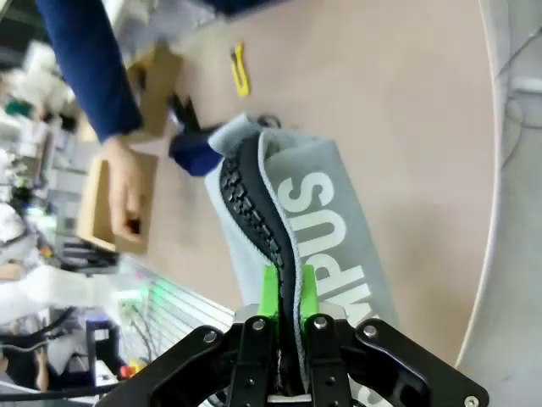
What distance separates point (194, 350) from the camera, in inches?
In camera coordinates, point (194, 350) has a depth of 3.7 inches.
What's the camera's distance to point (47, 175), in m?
The estimated depth of point (47, 175) from the camera is 1.842 metres.
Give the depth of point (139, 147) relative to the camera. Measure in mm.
Point (139, 147) appears at a camera distance of 797 millimetres.
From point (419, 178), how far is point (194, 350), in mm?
The distance of point (419, 178) from point (194, 350) is about 326 millimetres.
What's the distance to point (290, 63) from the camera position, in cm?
Point (290, 63) has a depth from the camera of 48.7 centimetres.
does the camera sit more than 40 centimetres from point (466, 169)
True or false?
False.
